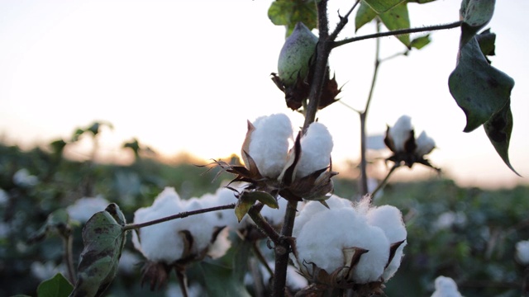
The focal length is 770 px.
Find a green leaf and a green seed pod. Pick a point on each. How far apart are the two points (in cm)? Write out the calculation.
Green leaf: at (478, 86), depth ≈ 44.0 cm
Green seed pod: at (296, 54), depth ≈ 47.7 cm
Difference in the image plane ≈ 10.5 cm
Depth difference = 47.7 − 44.0 = 3.7 cm
Distance = √(difference in the image plane² + depth difference²) = √(10.5² + 3.7²) = 11.1 cm
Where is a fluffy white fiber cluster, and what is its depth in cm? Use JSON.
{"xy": [347, 234], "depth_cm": 46.6}
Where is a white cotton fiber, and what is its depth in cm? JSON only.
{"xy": [162, 232], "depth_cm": 57.2}
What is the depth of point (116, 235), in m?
0.478
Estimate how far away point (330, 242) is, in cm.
46.2
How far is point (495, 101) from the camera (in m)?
0.436
